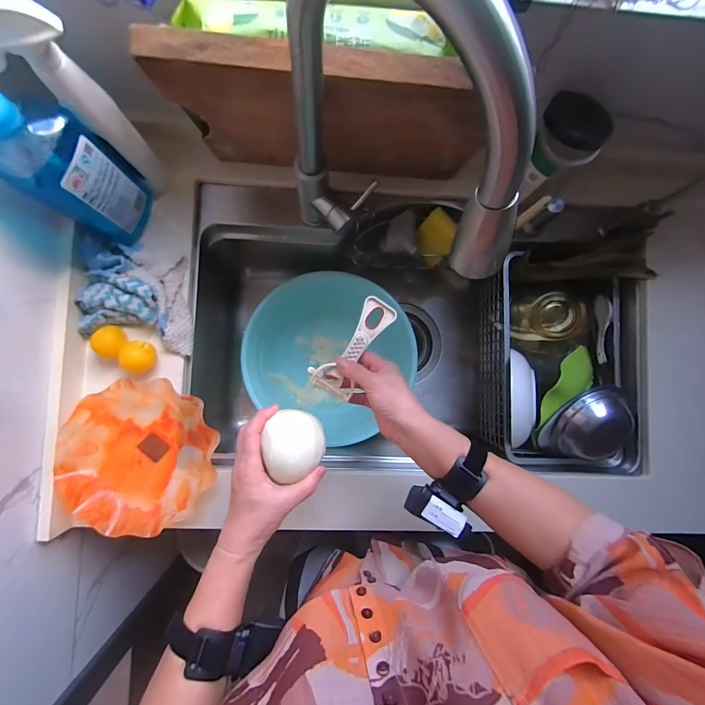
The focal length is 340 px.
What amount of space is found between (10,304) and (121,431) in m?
0.214

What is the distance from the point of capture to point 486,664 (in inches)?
9.19

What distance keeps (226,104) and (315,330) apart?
0.416 metres

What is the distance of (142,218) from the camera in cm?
51.9

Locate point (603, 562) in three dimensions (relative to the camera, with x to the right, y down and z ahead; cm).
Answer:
(22.1, 18.5, 30.1)

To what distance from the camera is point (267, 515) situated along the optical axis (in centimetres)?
36.1

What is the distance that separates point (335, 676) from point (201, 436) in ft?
1.172

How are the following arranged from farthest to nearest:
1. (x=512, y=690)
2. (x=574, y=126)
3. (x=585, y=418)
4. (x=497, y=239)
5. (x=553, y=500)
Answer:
(x=585, y=418)
(x=574, y=126)
(x=553, y=500)
(x=497, y=239)
(x=512, y=690)

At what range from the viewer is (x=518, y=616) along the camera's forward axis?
0.834 feet

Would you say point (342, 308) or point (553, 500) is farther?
point (342, 308)

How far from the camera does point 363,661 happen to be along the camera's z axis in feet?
0.892

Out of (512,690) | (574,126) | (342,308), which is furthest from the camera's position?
(342,308)

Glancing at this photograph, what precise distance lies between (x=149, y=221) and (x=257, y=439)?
0.398 metres

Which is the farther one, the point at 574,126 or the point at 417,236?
the point at 417,236

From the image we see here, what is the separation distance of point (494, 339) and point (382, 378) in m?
0.349

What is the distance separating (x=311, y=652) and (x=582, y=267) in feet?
2.023

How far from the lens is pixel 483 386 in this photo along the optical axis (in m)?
0.704

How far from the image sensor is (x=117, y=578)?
25.06 inches

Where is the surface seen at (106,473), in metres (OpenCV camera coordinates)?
(-0.357, 0.175, 0.497)

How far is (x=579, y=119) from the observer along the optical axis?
424mm

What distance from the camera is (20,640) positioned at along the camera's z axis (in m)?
0.453

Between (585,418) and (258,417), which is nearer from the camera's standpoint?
(258,417)

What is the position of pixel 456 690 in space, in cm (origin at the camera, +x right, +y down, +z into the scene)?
(6.7, 22.0, 22.3)
